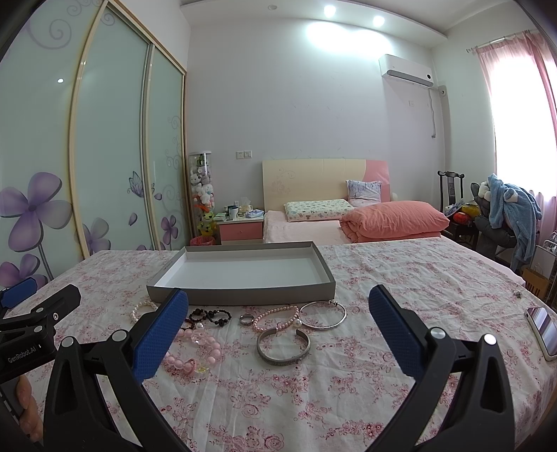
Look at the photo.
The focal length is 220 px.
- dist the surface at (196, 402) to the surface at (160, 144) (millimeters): 2036
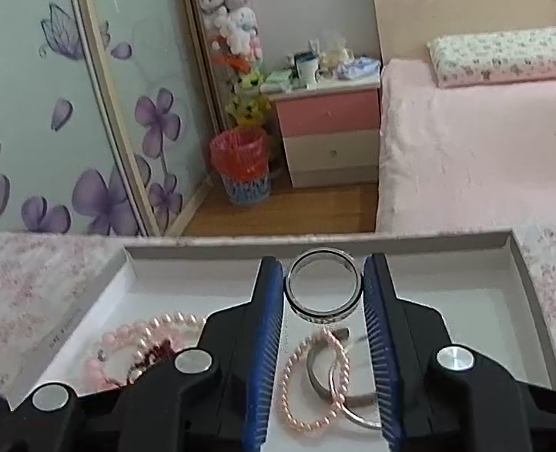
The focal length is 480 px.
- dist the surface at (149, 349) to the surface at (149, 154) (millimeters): 1594
